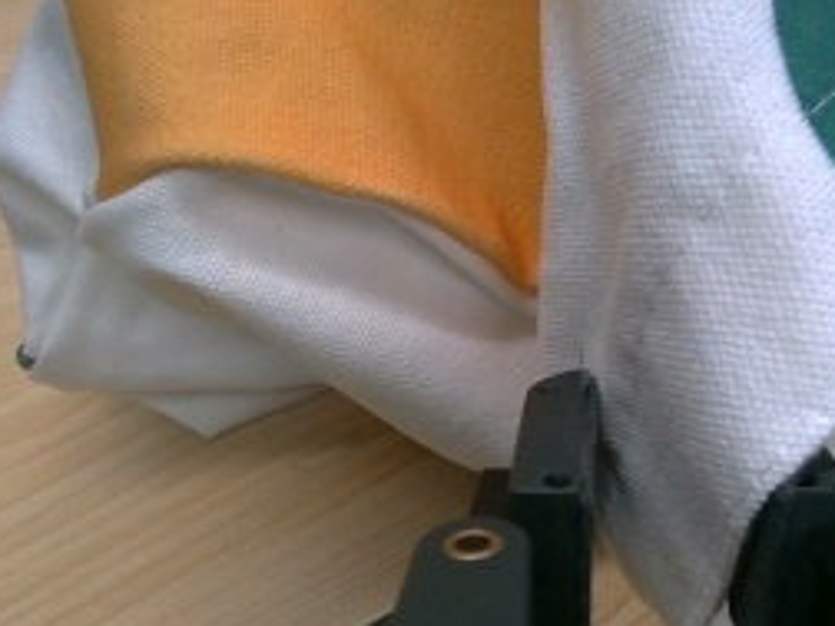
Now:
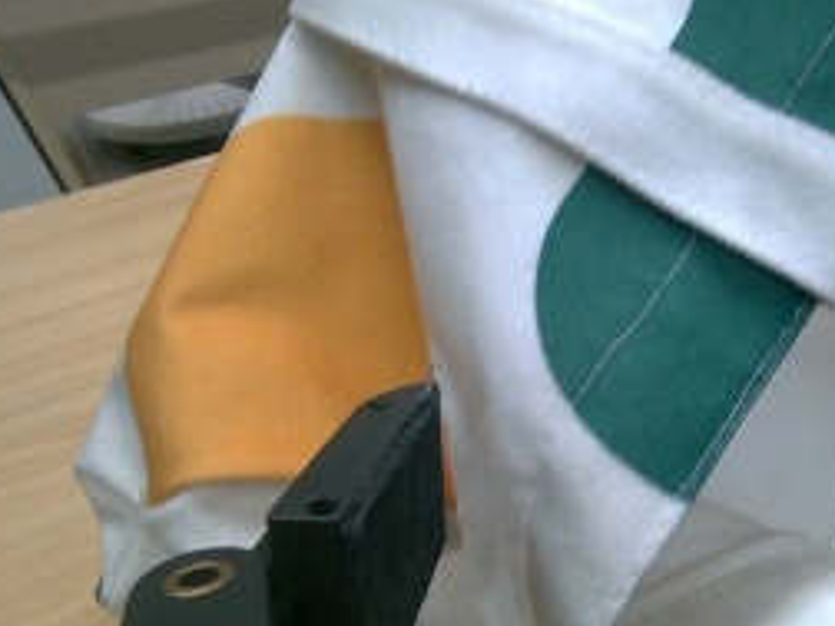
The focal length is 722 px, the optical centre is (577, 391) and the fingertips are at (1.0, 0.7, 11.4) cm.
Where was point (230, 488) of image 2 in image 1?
[234, 183]
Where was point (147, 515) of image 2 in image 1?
[95, 214]
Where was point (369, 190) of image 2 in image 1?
out of view
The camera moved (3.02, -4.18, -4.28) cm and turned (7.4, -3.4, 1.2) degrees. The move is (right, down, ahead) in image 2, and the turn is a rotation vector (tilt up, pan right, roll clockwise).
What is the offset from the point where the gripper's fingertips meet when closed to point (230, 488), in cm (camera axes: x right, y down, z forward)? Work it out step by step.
Match in image 1: (234, 183)
Lens distortion: small
With the camera's turn undone = (234, 183) rotated by (-7.4, 3.4, -1.2) degrees = (290, 291)
Parallax in y = 291 - 488 = -197 px
Pixels from centre = 291 - 391 = -100 px
Depth = (focal length × move down - pixels from centre × move ahead) / parallax = (722 × (-4.18) - (-100) × (-4.28)) / (-197) = (-3017.96 - 428) / (-197) = -3445.96 / (-197) = 17.5 cm
Right of the camera = (x - centre x) × depth / focal length = (230 - 577) × 17.5 / 722 = -8.4 cm
Down from the camera = (y - centre y) × depth / focal length = (488 - 391) × 17.5 / 722 = 2.4 cm
Offset = (right, down, depth) - fingertips = (-8.4, 2.4, 17.5) - (1.0, 0.7, 11.4) = (-9.4, 1.7, 6.1) cm
If I closed now, would that point be between the fingertips? no
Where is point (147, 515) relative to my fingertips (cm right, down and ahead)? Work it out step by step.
Match in image 1: (95, 214)
Lens distortion: small
With the camera's turn undone = (95, 214) rotated by (-7.4, 3.4, -1.2) degrees = (162, 324)
Parallax in y = 324 - 515 = -191 px
Pixels from centre = 324 - 391 = -67 px
Depth = (focal length × move down - pixels from centre × move ahead) / parallax = (722 × (-4.18) - (-67) × (-4.28)) / (-191) = (-3017.96 - 286.76) / (-191) = -3304.72 / (-191) = 17.3 cm
Right of the camera = (x - centre x) × depth / focal length = (147 - 577) × 17.3 / 722 = -10.3 cm
Down from the camera = (y - centre y) × depth / focal length = (515 - 391) × 17.3 / 722 = 3.0 cm
Offset = (right, down, depth) - fingertips = (-10.3, 3.0, 17.3) - (1.0, 0.7, 11.4) = (-11.3, 2.3, 5.9) cm
If I closed now, would that point be between the fingertips? no
